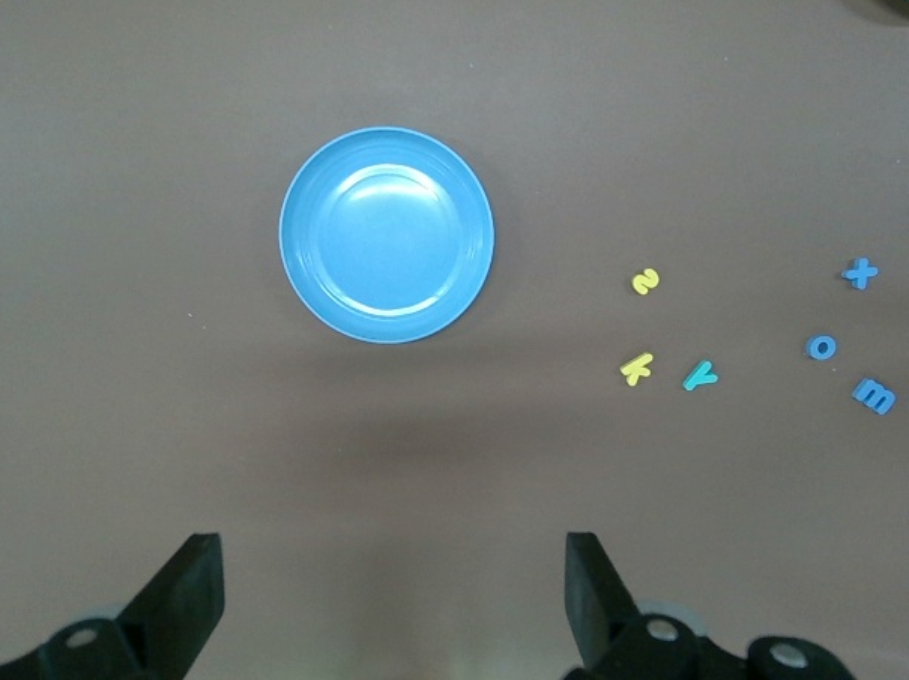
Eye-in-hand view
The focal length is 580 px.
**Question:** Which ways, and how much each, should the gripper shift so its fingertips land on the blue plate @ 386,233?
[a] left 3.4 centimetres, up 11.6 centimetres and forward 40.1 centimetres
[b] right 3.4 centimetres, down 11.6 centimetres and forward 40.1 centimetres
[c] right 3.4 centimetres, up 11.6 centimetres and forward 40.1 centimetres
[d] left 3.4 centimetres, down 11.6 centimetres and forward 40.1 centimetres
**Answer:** [a]

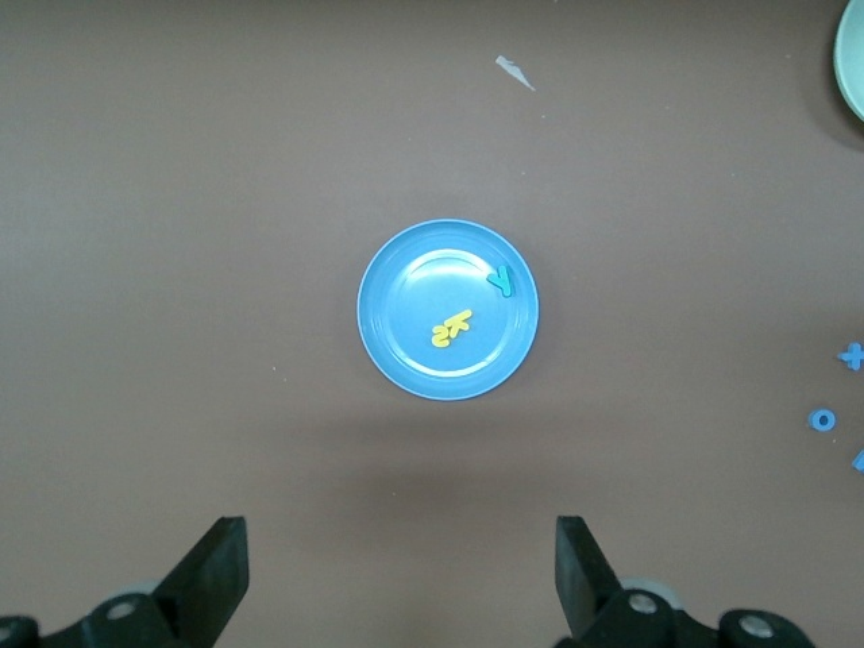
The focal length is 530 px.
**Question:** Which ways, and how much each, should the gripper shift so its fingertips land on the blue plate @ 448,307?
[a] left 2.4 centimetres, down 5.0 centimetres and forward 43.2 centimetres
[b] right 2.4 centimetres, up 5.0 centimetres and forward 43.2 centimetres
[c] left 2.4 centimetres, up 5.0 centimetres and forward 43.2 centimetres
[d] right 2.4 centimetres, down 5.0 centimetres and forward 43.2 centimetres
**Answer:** [b]

